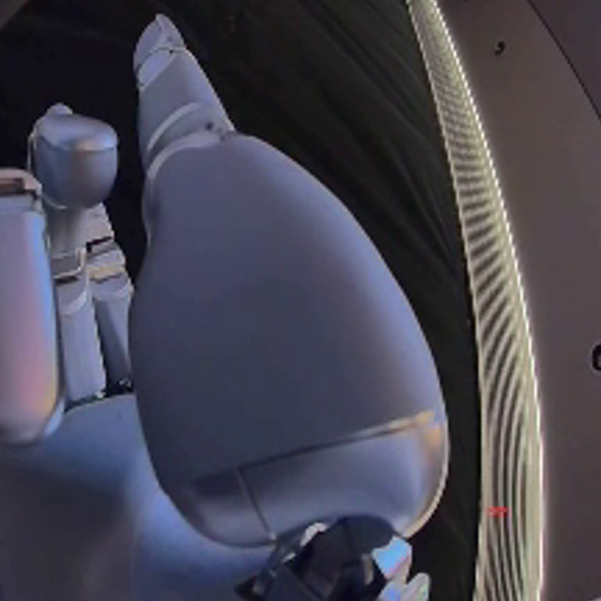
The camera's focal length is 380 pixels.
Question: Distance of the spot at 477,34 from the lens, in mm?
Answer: About 2110 millimeters.

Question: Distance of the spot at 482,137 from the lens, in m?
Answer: About 1.855 meters.

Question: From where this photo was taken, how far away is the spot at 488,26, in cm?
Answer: About 204.4 centimeters.

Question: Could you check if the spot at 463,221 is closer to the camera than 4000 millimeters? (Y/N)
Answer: Y.

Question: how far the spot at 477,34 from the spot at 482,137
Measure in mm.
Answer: About 714 millimeters.

